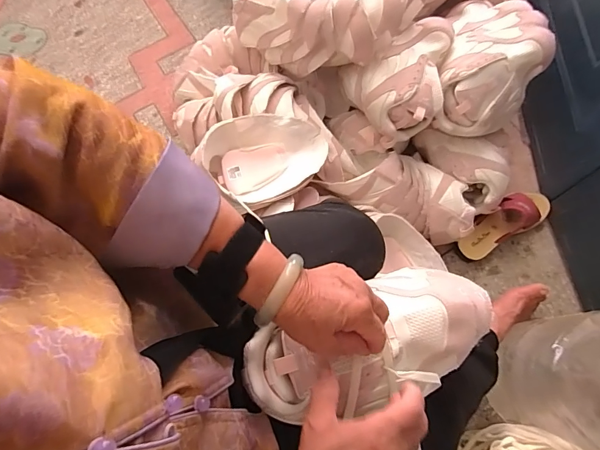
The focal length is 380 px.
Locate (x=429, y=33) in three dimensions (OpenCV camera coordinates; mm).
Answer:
(235, -347, 698)

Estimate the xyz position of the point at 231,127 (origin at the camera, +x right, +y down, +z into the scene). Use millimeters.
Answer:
(-123, -175, 693)

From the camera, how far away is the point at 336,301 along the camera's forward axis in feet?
0.98

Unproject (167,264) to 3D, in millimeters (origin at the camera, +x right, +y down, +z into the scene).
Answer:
(-104, 31, 301)

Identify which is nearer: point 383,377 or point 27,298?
point 27,298

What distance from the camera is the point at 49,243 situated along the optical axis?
225 mm

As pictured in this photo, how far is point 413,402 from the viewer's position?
299 millimetres

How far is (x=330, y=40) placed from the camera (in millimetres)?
679

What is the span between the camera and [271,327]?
0.41m

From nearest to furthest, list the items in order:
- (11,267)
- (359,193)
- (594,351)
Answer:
(11,267) → (594,351) → (359,193)

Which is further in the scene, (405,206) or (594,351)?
(405,206)

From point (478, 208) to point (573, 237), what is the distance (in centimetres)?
18.4

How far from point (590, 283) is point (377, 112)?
487 millimetres

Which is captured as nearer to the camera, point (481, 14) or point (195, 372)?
point (195, 372)

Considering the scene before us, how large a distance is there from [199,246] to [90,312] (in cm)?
8.6

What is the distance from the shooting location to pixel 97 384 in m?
0.19

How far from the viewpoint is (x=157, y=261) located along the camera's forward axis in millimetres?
299

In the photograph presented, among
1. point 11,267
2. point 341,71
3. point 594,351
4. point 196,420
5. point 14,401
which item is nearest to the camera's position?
point 14,401

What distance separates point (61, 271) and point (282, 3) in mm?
637

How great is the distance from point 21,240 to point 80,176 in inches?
2.48

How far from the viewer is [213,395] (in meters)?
0.30

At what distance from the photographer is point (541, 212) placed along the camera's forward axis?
828 millimetres

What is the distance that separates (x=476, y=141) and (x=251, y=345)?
0.61m
